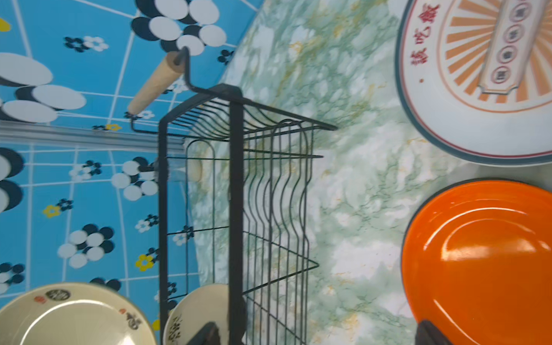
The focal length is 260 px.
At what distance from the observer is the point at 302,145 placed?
1.313 feet

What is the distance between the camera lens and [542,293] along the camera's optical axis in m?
0.148

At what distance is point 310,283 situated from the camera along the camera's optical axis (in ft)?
1.243

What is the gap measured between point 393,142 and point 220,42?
50.7cm

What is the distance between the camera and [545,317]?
146 millimetres

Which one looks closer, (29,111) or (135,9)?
(135,9)

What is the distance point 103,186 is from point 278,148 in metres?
0.658

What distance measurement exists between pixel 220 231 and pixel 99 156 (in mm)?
478

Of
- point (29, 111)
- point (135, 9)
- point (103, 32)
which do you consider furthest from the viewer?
point (29, 111)

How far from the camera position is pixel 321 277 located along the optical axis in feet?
1.179

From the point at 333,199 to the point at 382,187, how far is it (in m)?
0.080

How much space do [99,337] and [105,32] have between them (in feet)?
1.773

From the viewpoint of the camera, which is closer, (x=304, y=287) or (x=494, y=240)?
(x=494, y=240)

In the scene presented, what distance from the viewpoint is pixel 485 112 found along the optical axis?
0.567 ft

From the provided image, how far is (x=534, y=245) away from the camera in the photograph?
153 mm

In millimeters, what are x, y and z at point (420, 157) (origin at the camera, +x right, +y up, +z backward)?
(148, 14, -243)

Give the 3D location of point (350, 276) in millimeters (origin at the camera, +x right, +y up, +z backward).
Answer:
(98, -128, -316)

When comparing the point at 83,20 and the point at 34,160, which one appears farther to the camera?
the point at 34,160

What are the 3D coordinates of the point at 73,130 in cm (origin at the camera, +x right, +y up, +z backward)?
(-56.4, 10.7, -84.4)

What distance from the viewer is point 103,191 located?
2.800 feet

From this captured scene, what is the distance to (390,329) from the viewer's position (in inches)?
10.42

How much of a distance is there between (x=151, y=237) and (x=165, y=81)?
2.320 ft

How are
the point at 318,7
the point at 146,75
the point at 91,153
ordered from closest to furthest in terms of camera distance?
the point at 318,7 < the point at 146,75 < the point at 91,153
